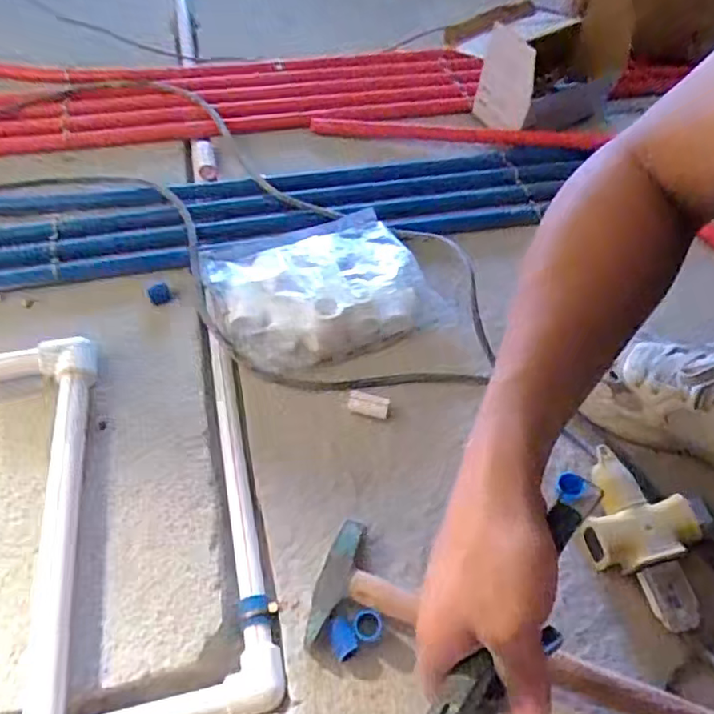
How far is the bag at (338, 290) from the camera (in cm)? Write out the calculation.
Opposite edges: (211, 319), (421, 267)
Physical size ≈ 23.3 cm
Size in pixels = sqrt((421 - 211)^2 + (319 - 267)^2) = 216 px
Focal length ≈ 590 px
Depth = focal length * physical size / size in pixels = 590 * 23.3 / 216 = 63.6 cm
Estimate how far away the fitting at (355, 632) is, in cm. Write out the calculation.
Opposite edges: (327, 631), (382, 631)
Physical size ≈ 4.2 cm
Size in pixels = 382 - 327 = 55 px
Depth = focal length * physical size / size in pixels = 590 * 4.2 / 55 = 45.1 cm
